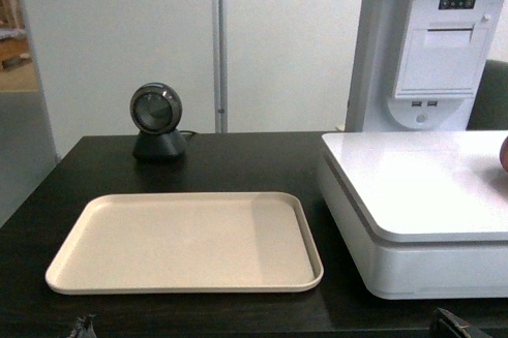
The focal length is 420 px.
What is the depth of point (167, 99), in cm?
72.2
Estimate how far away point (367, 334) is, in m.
0.387
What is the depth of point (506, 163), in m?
0.439
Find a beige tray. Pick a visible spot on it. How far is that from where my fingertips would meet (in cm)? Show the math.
Where the fingertips would meet: at (260, 323), depth ≈ 10.0 cm
Beige tray: at (141, 242), depth ≈ 52.6 cm
Forward = object depth - fingertip depth = 52.6 - 10.0 = 42.6 cm
Right of the fingertips ≈ -11.4 cm
Down from the fingertips ≈ -0.7 cm
Straight-line distance = sqrt(forward^2 + right^2 + down^2) = sqrt(42.6^2 + (-11.4)^2 + (-0.7)^2) = 44.1 cm
